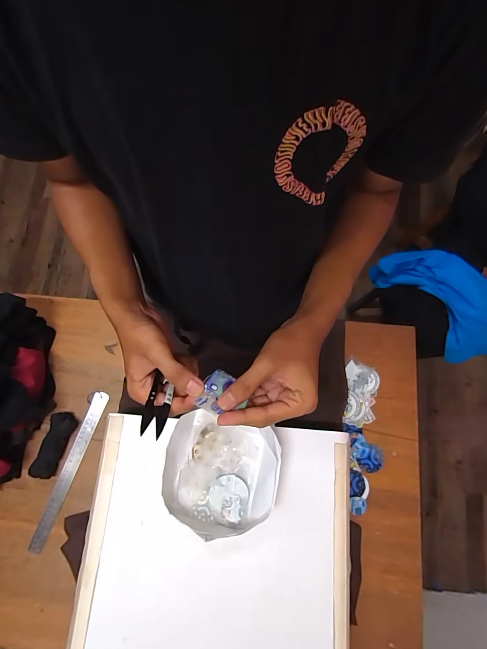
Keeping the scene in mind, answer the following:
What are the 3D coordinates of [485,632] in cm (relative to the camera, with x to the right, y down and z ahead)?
(114.9, 146.2, 143.8)

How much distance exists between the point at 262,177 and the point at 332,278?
196 mm

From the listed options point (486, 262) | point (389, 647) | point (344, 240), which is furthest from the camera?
point (486, 262)

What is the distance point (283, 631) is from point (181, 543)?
19.0 cm

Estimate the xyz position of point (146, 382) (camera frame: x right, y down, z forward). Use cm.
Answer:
(-10.5, 6.2, 32.7)

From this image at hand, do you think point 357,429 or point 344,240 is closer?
point 344,240

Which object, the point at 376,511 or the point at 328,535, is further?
the point at 376,511

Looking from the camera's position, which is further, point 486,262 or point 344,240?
point 486,262

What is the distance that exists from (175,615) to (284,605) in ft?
0.527

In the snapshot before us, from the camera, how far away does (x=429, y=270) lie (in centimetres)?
85.2

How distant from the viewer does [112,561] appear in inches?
17.78

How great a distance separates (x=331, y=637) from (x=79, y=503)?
51.9cm

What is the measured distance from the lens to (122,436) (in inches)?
19.32

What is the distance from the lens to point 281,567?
1.499ft

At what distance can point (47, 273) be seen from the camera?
5.101 feet

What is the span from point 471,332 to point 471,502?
41.29 inches

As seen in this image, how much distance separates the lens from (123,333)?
334mm

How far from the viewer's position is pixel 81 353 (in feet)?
2.224

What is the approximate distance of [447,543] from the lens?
4.396 feet

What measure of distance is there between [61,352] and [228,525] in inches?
19.78

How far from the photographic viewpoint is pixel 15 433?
604 millimetres

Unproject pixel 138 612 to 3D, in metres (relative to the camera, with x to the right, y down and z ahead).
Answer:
(-0.154, 0.421, 0.442)

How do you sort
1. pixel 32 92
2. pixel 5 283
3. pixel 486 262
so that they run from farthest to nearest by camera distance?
pixel 5 283, pixel 486 262, pixel 32 92
